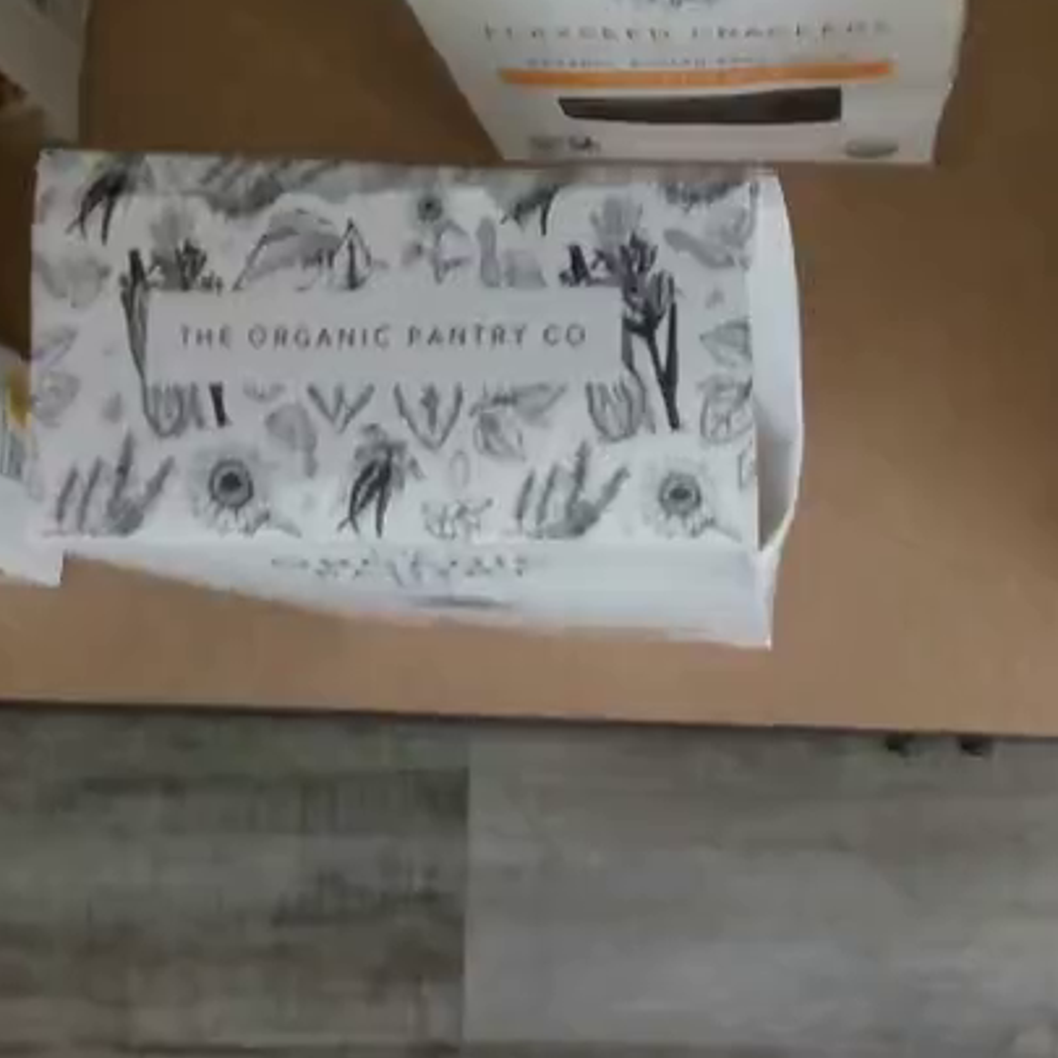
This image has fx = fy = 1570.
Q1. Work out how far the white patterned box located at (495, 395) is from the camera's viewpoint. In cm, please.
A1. 24.0 centimetres

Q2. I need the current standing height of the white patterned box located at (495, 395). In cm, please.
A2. 19.4 centimetres

